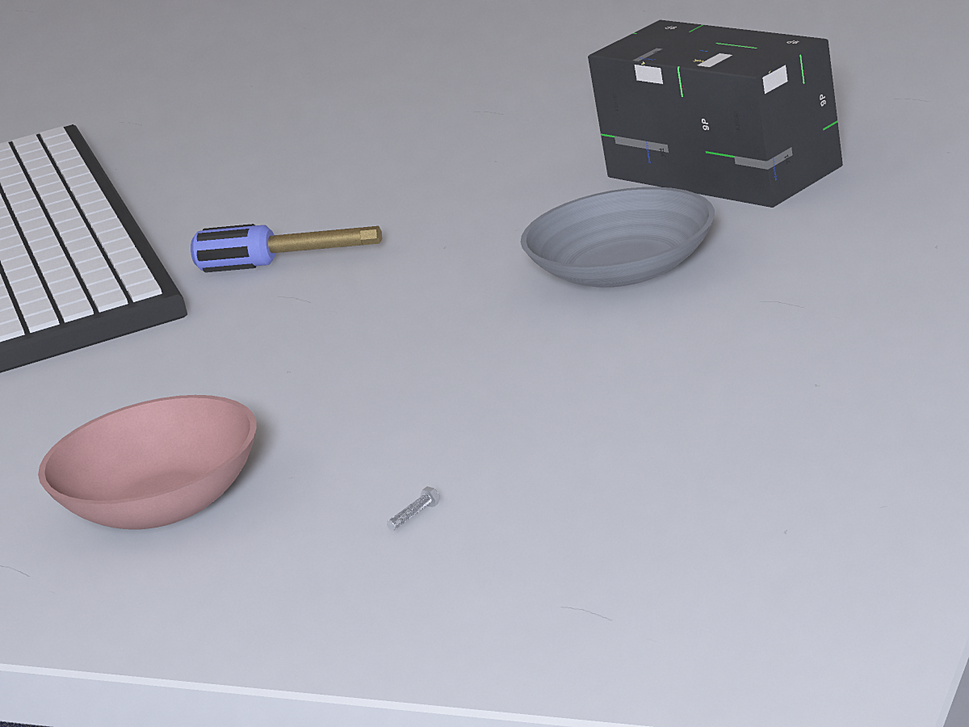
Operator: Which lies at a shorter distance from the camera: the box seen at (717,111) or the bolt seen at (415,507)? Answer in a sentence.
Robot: Between the box seen at (717,111) and the bolt seen at (415,507), the one more in the foreground is the bolt.
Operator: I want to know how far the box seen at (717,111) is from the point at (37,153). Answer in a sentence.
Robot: Measured in 3D, the distance from the box seen at (717,111) to the point at (37,153) is 49.3 centimetres.
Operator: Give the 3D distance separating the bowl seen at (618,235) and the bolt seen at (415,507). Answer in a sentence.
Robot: The 3D distance between the bowl seen at (618,235) and the bolt seen at (415,507) comes to 28.1 centimetres.
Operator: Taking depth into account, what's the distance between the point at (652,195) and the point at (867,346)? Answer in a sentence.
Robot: The point at (867,346) lies at a distance from the point at (652,195) of about 19.8 centimetres.
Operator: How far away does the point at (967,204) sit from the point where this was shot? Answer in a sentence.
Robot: The point at (967,204) has a depth from the camera of 113.5 centimetres.
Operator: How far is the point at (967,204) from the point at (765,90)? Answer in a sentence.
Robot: The vector from the point at (967,204) to the point at (765,90) has a length of 12.0 centimetres.
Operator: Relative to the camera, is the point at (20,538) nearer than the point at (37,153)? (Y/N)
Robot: Y
